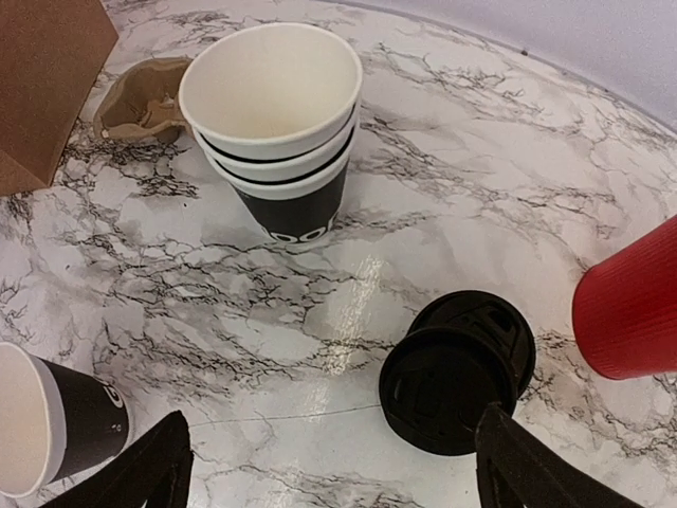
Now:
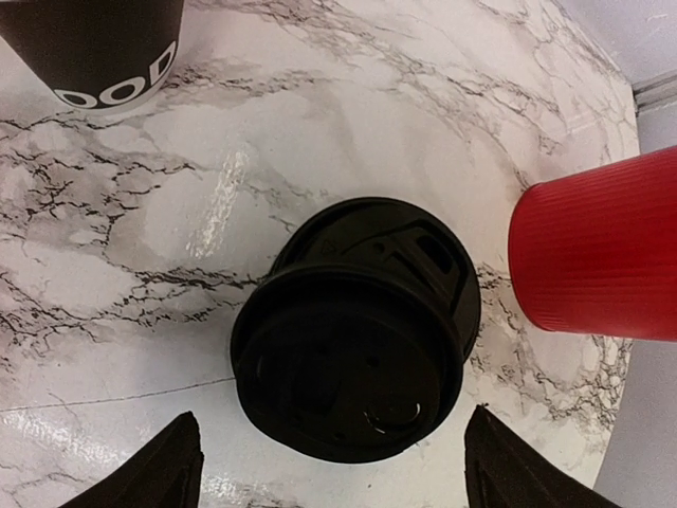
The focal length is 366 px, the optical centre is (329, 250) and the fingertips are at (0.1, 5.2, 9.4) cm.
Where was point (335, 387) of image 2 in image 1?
[438, 398]
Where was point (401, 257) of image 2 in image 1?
[477, 324]
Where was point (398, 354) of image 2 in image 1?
[471, 374]
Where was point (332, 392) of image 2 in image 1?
[436, 401]
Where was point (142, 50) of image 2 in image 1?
[325, 214]
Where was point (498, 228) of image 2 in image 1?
[563, 303]
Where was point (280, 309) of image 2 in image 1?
[408, 353]
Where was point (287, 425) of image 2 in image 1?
[411, 428]
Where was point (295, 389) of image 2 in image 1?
[415, 401]
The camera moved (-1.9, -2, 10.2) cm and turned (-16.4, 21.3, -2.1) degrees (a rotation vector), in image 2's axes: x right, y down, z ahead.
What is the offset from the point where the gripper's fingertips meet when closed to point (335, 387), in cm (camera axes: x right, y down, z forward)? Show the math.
In image 1: (438, 398)
Lens distortion: too large to triangulate
Depth ~ 11.8 cm
Right of the camera ~ 0.2 cm
Down from the camera ~ 4.6 cm
Offset = (right, down, depth) - fingertips = (0.2, 4.6, 11.8) - (0.1, 5.2, 9.4) = (0.1, -0.6, 2.4) cm
Between the fingers? no
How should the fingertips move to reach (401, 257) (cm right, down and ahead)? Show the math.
In image 1: (477, 324)
Lens distortion: too large to triangulate
Depth ~ 13.6 cm
Right of the camera = (x - centre x) * depth / focal length = (401 - 329) * 13.6 / 366 = 2.7 cm
Down from the camera = (y - centre y) * depth / focal length = (257 - 250) * 13.6 / 366 = 0.3 cm
Offset = (right, down, depth) - fingertips = (2.7, 0.3, 13.6) - (0.1, 5.2, 9.4) = (2.6, -4.9, 4.2) cm
Between the fingers? no
